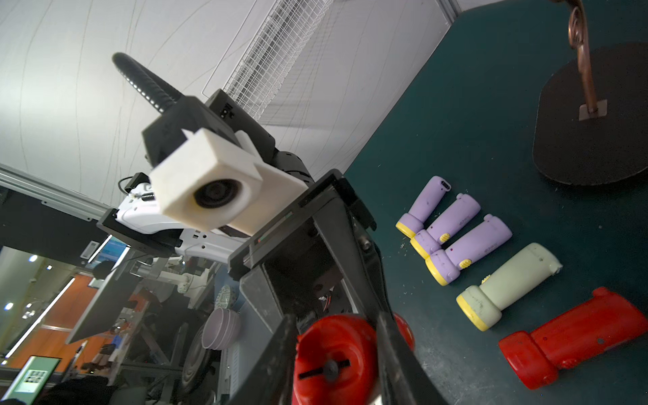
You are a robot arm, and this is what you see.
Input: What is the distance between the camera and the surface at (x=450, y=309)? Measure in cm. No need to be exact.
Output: Close to 34 centimetres.
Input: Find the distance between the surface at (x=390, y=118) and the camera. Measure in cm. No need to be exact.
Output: Depth: 70 centimetres.
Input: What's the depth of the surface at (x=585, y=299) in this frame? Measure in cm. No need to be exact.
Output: Roughly 25 centimetres from the viewpoint.
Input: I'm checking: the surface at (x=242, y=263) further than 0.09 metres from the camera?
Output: yep
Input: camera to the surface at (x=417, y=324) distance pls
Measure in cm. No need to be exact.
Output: Looks like 37 centimetres.
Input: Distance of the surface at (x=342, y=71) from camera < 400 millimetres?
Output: nope
